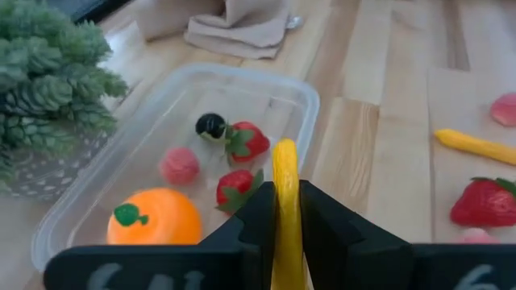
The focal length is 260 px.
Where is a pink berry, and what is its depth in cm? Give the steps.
Location: (180, 168)
Opposite edges: (166, 153), (193, 179)
Size in pixels = √((193 - 166)² + (179 - 153)²) = 37 px
True size ≈ 2.8 cm
Distance = focal length · true size / size in pixels = 260 · 2.8 / 37 = 19.7 cm
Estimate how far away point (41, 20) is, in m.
0.150
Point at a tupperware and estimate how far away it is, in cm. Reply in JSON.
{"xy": [262, 97], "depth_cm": 26.9}
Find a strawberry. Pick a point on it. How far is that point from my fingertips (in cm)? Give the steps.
Where the fingertips would meet: pixel (284, 193), depth ≈ 11.0 cm
Strawberry: pixel (239, 184), depth ≈ 17.2 cm
Forward = object depth - fingertip depth = 17.2 - 11.0 = 6.2 cm
Right of the fingertips ≈ -2.4 cm
Down from the fingertips ≈ 0.5 cm
Total distance = √(forward² + right² + down²) = √(6.2² + (-2.4)² + 0.5²) = 6.7 cm
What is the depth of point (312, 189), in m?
0.097
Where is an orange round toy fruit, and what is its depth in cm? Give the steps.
Location: (156, 217)
Opposite edges: (111, 216), (199, 216)
Size in pixels = 199 - 111 = 88 px
True size ≈ 4.8 cm
Distance = focal length · true size / size in pixels = 260 · 4.8 / 88 = 14.2 cm
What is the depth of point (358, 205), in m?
0.192
